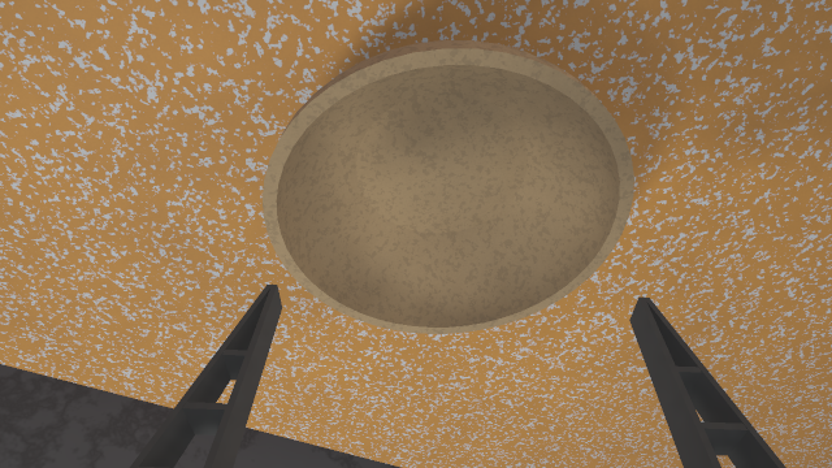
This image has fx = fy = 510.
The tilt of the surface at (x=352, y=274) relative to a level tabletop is 59°.
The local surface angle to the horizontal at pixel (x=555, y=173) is 38°.
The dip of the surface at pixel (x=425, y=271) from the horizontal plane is 43°.
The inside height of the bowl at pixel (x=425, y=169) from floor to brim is 3.2 centimeters.
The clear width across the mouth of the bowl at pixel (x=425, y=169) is 11.5 centimeters.
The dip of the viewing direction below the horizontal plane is 47°.
